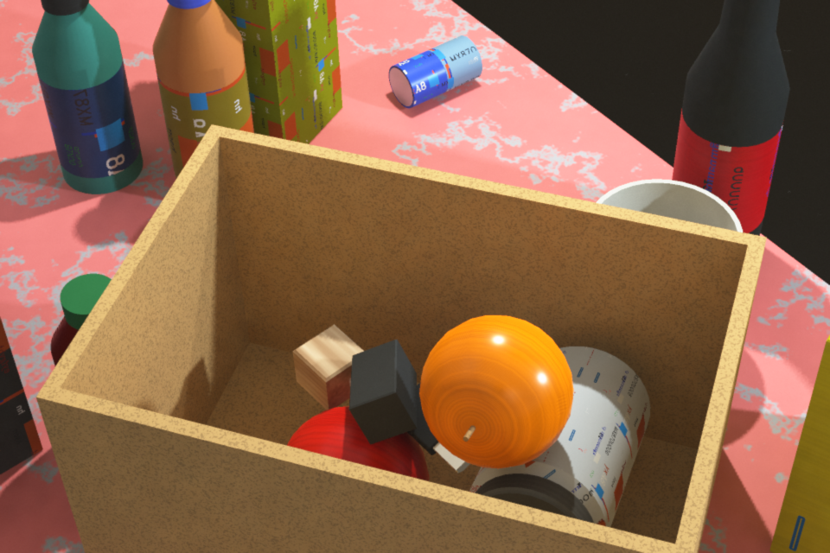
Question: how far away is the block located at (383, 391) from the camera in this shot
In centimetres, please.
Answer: Looks like 74.8 centimetres.

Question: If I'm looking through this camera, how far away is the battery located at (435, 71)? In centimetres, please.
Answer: 106.7 centimetres from the camera.

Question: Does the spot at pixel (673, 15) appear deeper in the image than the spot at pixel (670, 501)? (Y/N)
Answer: Y

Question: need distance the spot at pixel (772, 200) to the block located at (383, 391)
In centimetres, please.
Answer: Roughly 153.6 centimetres in a straight line.

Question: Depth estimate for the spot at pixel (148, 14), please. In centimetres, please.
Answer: Approximately 116.9 centimetres.

